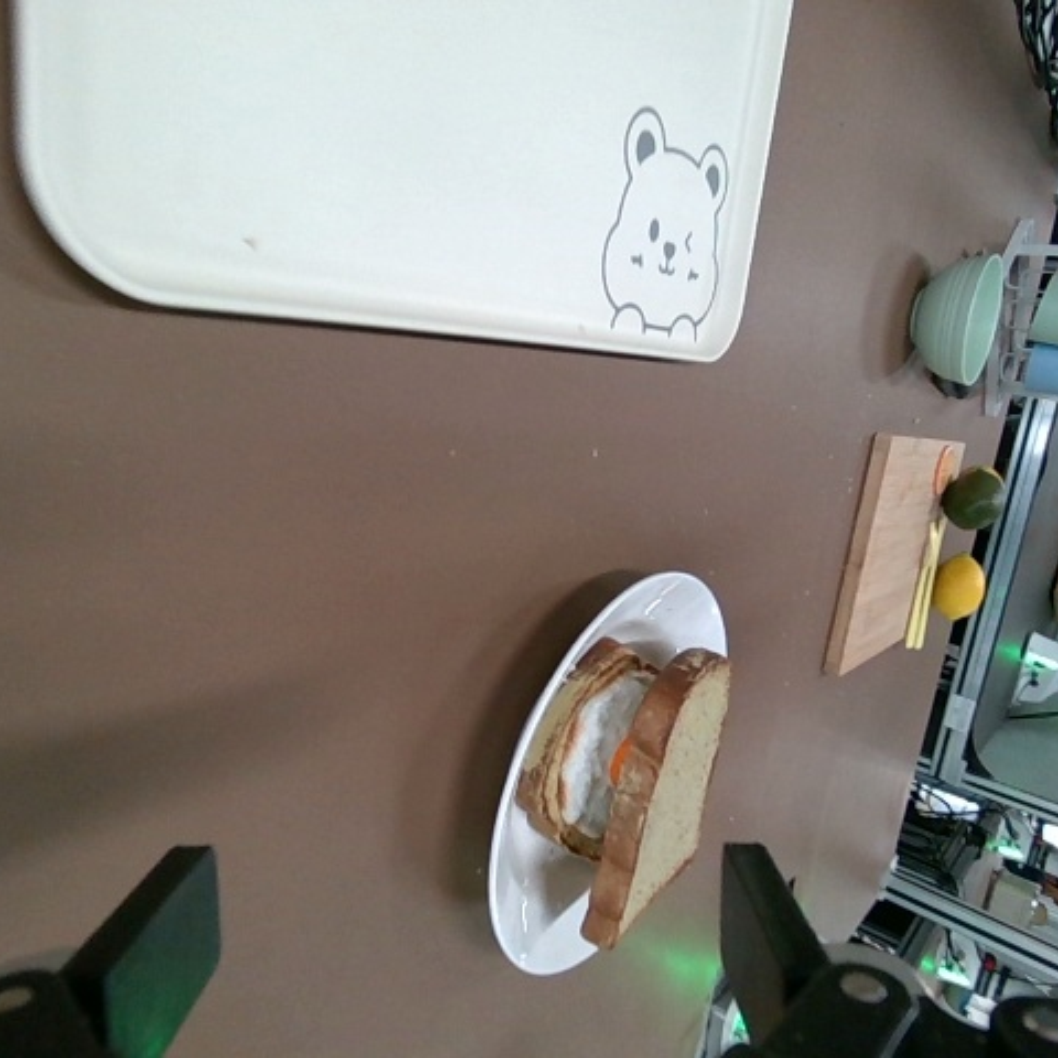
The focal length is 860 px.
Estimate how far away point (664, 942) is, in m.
0.661
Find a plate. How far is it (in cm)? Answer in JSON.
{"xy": [666, 616], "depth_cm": 47.3}
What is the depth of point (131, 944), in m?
0.118
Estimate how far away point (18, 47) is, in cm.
19.6
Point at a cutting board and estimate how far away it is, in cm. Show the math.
Position in the image: (898, 508)
Edges: (867, 659), (920, 438)
Size in the image = √((920 - 867)² + (659 - 438)²) = 227 px
True size ≈ 23.8 cm
Depth = focal length × true size / size in the image = 860 × 23.8 / 227 = 90.2 cm
